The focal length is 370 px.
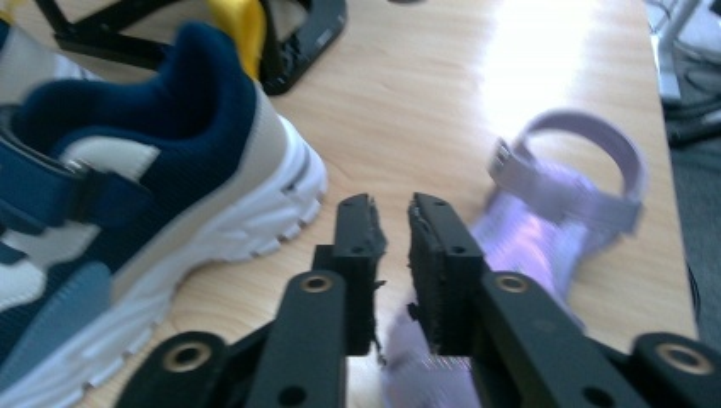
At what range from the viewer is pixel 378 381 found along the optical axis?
163mm

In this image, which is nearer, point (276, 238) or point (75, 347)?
point (75, 347)

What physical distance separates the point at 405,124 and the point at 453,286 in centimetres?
21.4

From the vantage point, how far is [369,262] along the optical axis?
0.079 metres

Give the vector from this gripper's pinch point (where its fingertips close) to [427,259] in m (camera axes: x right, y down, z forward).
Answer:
(0.006, 0.006, -0.029)

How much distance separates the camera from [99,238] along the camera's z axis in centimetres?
14.0

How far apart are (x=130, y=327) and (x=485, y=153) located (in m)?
0.228

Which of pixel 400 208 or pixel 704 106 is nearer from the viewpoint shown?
pixel 400 208

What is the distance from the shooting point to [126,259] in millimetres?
152

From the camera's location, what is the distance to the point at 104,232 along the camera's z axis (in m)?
0.140

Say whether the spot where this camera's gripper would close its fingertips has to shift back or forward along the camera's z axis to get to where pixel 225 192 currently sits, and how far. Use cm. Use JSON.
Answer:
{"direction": "forward", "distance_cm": 5.7}

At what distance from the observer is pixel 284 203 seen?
7.80 inches

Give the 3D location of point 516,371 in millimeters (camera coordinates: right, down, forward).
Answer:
(24, 26, 56)

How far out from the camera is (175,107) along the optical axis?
0.611 feet

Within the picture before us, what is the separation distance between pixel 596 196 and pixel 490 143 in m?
0.118

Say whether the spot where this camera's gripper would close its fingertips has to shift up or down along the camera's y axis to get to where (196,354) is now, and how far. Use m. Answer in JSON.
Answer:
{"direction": "down", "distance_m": 0.017}

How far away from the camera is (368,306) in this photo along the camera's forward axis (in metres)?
0.081

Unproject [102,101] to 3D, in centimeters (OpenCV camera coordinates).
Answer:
(-11.8, -4.7, 16.8)

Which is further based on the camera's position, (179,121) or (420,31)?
(420,31)

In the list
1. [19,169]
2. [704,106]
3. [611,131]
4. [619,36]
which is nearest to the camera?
[19,169]

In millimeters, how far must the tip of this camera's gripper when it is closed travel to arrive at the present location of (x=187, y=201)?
93

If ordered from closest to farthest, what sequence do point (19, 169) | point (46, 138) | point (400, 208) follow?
point (19, 169), point (46, 138), point (400, 208)

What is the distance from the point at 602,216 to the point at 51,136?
231 millimetres

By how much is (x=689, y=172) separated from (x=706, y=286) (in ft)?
1.270

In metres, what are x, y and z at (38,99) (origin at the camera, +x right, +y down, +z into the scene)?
(-0.129, -0.042, 0.147)

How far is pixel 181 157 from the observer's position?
5.72 inches

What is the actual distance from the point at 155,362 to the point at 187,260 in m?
0.138
